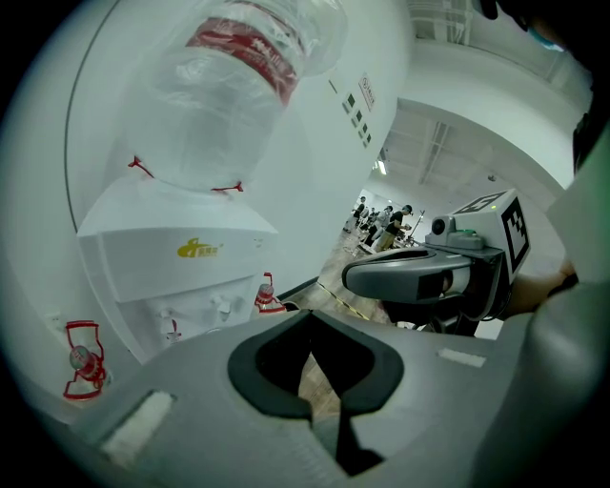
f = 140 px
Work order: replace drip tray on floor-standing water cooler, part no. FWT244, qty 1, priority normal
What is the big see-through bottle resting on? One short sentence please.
It's sitting on top of the white water dispenser.
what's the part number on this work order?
FWT244
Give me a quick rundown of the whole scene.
A wide fisheye view shows a gripper with black-lined jaws at the bottom and a white water dispenser with a large clear bottle on the left. A second gripper-like device with a black-and-white marker is on the right. Several people are standing in the background of a bright, white indoor space.
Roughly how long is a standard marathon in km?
About 42.2 km
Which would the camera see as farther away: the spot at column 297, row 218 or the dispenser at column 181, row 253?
spot at column 297, row 218
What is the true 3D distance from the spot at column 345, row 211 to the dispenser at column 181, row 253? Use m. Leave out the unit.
1.259
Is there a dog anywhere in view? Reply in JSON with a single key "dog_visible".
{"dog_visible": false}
